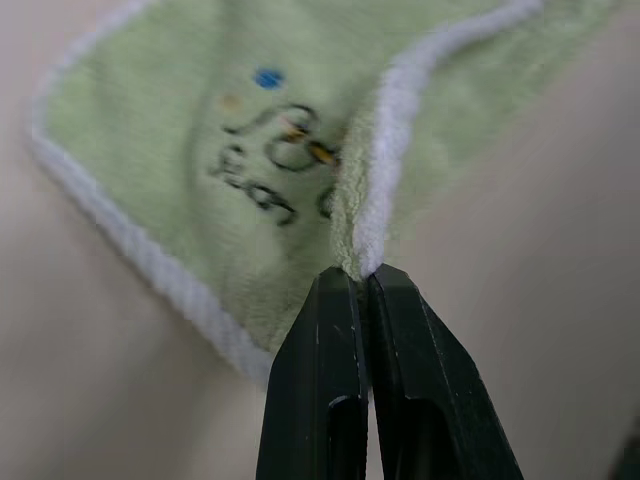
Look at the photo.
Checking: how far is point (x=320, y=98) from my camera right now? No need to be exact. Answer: 15 cm
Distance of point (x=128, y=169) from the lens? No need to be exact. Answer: 15 cm
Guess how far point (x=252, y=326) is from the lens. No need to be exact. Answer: 12 cm
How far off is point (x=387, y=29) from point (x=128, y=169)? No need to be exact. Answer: 12 cm
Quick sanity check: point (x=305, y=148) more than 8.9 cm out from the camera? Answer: yes
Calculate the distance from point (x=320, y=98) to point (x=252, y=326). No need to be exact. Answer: 9 cm
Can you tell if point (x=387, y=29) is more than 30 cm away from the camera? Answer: no
